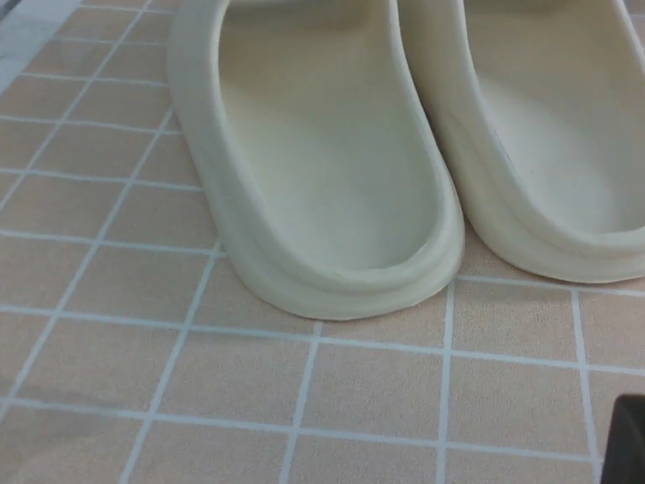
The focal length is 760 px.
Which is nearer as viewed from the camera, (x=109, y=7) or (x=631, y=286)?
(x=631, y=286)

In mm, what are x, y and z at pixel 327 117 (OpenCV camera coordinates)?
(2, -56, 347)

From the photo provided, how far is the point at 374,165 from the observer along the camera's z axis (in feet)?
1.034

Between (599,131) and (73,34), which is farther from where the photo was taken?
(73,34)

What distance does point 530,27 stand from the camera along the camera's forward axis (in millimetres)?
402

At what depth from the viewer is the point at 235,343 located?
0.277m

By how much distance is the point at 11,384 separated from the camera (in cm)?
26.7

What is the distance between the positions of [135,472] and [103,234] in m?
0.116

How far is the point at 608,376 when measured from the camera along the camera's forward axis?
0.259 metres

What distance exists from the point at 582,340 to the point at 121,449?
163 mm

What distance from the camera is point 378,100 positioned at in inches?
13.21

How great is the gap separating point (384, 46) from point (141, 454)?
20.0cm

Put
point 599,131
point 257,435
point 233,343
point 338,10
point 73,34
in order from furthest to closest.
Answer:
1. point 73,34
2. point 338,10
3. point 599,131
4. point 233,343
5. point 257,435

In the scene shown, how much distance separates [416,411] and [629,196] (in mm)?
128

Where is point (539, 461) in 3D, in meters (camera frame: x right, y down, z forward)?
(0.068, 0.069, 0.235)

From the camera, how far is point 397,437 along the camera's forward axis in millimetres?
244

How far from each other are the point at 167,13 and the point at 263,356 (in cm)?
27.0

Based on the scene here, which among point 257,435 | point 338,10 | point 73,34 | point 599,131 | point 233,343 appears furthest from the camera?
point 73,34

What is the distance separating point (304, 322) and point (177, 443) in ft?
0.210

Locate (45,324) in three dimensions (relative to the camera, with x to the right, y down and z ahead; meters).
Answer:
(-0.102, 0.030, 0.287)

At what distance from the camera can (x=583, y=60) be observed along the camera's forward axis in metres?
0.363

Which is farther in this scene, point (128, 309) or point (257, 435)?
point (128, 309)

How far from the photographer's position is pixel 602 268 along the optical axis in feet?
0.921
